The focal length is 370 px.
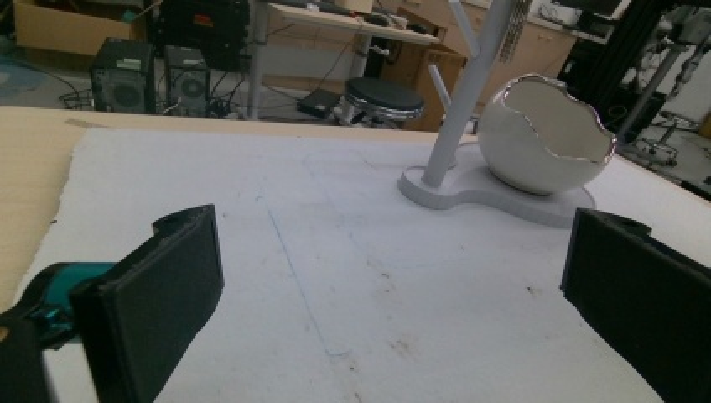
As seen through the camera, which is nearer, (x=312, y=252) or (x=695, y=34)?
(x=312, y=252)

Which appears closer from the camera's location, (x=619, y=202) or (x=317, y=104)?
(x=619, y=202)

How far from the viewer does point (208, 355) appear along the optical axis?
176 mm

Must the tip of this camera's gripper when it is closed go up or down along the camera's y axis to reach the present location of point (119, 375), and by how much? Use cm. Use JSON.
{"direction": "down", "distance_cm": 1.8}

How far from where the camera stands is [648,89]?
9.670ft

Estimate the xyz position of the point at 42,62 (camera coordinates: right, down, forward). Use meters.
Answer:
(-1.927, -0.853, 2.225)

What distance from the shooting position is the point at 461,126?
325 millimetres

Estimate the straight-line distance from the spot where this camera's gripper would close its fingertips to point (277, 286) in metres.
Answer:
0.130

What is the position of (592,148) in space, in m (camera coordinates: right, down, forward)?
(0.256, -0.057, 0.391)

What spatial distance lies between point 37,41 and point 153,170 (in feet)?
8.733

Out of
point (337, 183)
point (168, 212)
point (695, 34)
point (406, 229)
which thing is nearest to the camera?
point (168, 212)

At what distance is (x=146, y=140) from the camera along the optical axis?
328 mm

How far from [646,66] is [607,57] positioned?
7.208 ft

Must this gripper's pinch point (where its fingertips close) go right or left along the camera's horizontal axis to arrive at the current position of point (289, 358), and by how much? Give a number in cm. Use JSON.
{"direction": "left", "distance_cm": 4.3}

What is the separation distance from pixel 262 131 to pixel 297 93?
87.20 inches

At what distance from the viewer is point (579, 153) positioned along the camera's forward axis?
40.0 cm

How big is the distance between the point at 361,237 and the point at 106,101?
1431 millimetres

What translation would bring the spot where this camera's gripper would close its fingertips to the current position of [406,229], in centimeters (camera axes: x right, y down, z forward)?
(3.3, 1.6, 19.4)

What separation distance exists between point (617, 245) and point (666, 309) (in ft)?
0.048

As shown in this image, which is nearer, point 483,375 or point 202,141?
point 483,375

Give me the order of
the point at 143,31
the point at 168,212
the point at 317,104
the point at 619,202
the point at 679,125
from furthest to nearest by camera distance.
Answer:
the point at 679,125
the point at 143,31
the point at 317,104
the point at 619,202
the point at 168,212

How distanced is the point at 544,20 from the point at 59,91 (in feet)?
11.441

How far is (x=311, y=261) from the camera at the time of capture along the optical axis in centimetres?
24.8

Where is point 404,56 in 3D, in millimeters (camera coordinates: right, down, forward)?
(294, -870, 2178)

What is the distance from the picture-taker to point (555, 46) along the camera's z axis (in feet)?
10.364

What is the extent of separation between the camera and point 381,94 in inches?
54.30

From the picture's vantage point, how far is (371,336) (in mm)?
208
